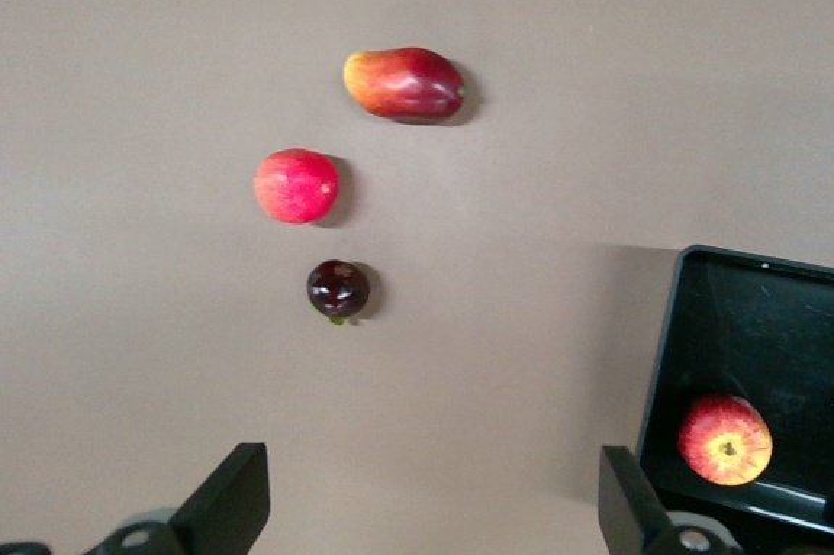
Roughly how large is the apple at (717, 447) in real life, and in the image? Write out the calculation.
Actual size: about 7.0 cm
Edges: (694, 471), (755, 410)
Size in pixels = sqrt((755 - 694)^2 + (471 - 410)^2) = 86 px
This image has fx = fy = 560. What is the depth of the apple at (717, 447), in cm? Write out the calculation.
Depth = focal length * actual size / size in pixels = 560 * 7.0 / 86 = 45.6 cm
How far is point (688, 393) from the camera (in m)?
0.509
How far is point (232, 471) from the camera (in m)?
0.131
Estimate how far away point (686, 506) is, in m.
0.506
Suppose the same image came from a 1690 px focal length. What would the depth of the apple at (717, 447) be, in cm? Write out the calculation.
Depth = focal length * actual size / size in pixels = 1690 * 7.0 / 86 = 137.6 cm
